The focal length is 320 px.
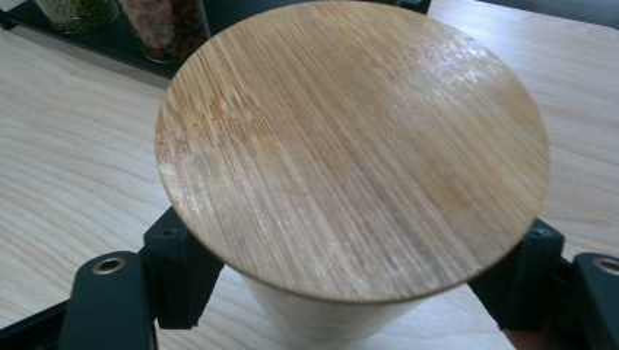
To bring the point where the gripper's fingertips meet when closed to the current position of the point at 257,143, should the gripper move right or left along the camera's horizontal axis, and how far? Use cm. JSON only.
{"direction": "left", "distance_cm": 1.9}

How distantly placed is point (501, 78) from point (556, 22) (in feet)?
1.197

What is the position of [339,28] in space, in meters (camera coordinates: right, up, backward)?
(0.008, 0.038, -0.082)

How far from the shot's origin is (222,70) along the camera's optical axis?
0.075 m

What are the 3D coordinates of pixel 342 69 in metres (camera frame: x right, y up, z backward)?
(0.008, 0.025, -0.074)

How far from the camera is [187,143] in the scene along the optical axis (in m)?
0.064

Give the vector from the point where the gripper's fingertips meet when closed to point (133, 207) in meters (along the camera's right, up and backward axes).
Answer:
(-0.129, -0.016, -0.104)

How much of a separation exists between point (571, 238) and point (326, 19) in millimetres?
219

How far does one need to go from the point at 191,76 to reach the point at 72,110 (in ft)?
0.858

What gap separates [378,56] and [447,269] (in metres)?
0.051

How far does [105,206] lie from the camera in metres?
0.218

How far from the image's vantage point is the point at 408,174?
5.9 centimetres

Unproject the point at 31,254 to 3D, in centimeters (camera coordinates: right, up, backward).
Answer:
(-17.5, -5.1, -19.9)

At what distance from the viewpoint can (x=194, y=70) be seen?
2.94 inches

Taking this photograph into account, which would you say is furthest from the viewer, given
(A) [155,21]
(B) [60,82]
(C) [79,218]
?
(B) [60,82]

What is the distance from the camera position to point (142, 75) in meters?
0.291

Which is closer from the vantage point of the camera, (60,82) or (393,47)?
(393,47)

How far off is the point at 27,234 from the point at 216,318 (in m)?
0.142

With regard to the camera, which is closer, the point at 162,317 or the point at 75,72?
the point at 162,317

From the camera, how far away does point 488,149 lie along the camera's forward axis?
0.062 m

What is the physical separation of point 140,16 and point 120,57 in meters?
0.049

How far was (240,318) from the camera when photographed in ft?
0.586

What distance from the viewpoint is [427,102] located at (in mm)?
68

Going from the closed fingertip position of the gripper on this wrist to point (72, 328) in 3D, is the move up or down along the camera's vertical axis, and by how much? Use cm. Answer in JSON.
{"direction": "down", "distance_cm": 1.8}

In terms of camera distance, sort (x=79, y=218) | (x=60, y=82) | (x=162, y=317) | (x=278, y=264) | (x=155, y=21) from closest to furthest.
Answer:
(x=278, y=264)
(x=162, y=317)
(x=79, y=218)
(x=155, y=21)
(x=60, y=82)

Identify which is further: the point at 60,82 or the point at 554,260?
the point at 60,82

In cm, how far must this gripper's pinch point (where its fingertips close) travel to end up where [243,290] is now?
10.8
